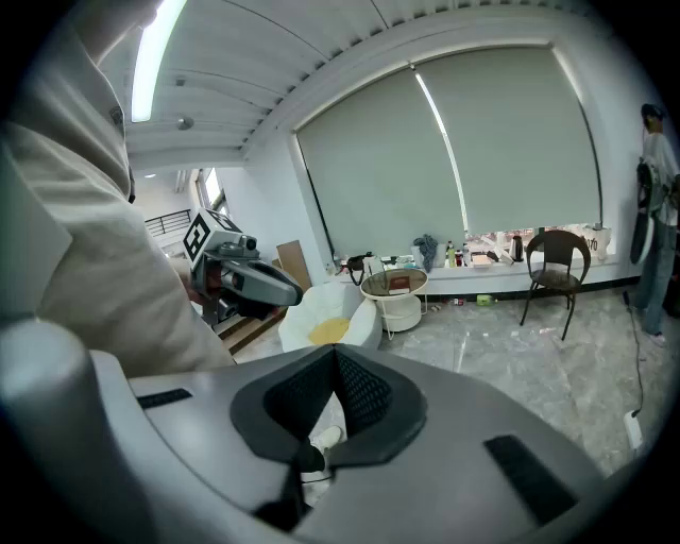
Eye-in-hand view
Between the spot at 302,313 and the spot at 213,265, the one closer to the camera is the spot at 213,265.
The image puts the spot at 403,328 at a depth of 131 centimetres.
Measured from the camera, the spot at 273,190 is 236 centimetres away.
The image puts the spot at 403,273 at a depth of 167 centimetres.
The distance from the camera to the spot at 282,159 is 205 centimetres.
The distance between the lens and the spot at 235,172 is 279 centimetres.
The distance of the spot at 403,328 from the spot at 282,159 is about 264 centimetres.
